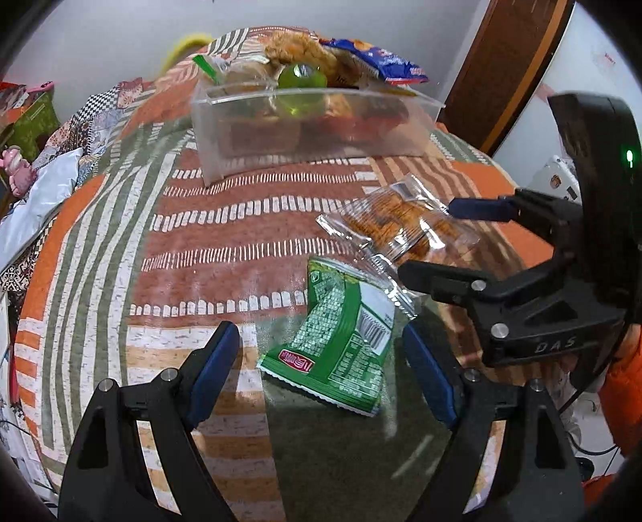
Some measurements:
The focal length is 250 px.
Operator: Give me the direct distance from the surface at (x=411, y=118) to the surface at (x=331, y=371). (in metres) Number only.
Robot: 0.241
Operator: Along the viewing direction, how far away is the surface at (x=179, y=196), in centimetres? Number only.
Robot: 18.1
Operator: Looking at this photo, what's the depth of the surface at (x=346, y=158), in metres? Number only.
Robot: 0.233
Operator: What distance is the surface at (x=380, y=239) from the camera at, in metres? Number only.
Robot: 0.155
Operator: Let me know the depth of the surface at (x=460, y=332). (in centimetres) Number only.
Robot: 13.2
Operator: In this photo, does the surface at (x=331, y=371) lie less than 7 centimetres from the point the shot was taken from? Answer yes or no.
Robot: No
